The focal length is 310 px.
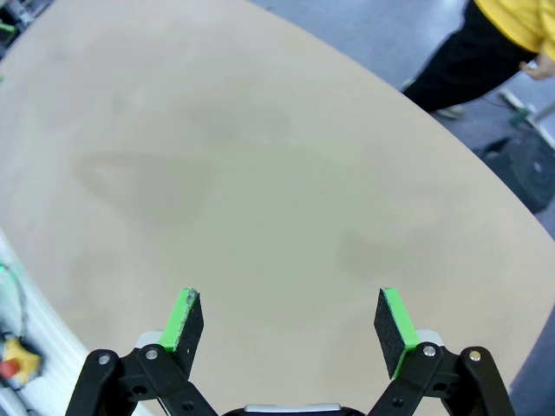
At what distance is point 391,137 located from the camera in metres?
0.408

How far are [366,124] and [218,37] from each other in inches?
10.57

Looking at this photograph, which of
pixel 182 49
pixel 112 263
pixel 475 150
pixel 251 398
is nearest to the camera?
pixel 251 398

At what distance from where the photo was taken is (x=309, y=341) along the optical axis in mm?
371

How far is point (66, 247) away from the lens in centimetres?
39.6

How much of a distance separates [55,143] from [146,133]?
18.3 centimetres

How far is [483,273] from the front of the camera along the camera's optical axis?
0.375 meters

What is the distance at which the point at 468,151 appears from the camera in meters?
0.404

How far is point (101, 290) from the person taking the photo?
0.386m

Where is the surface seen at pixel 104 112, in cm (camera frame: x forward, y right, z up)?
(42.4, -27.5, 16.0)

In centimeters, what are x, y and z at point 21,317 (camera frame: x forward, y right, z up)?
(52.1, -59.5, -23.9)

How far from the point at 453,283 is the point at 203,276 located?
0.334 m

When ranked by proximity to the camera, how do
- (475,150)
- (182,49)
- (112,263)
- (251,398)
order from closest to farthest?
1. (251,398)
2. (112,263)
3. (182,49)
4. (475,150)

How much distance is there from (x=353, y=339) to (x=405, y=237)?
14.7cm

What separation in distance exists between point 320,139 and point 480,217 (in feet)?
0.845

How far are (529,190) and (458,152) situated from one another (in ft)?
2.490

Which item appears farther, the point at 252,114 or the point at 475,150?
the point at 475,150

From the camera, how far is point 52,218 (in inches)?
15.86

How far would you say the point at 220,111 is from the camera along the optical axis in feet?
1.370

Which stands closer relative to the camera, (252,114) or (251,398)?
(251,398)

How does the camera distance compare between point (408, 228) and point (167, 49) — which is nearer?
point (408, 228)

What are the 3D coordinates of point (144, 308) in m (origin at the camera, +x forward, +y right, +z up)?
(0.381, -0.180, -0.127)

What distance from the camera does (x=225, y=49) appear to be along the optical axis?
1.423ft
